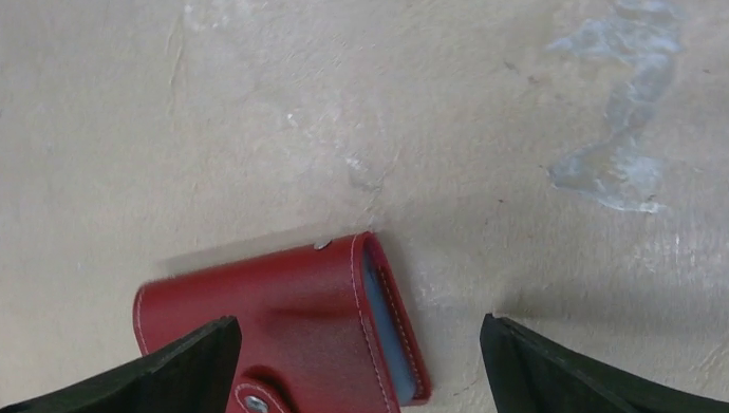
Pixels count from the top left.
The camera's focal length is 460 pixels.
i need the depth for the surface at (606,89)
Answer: 5.2 inches
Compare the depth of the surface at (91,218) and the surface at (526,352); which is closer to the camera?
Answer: the surface at (526,352)
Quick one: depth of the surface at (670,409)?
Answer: 2.6 inches
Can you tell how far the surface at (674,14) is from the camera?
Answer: 4.8 inches
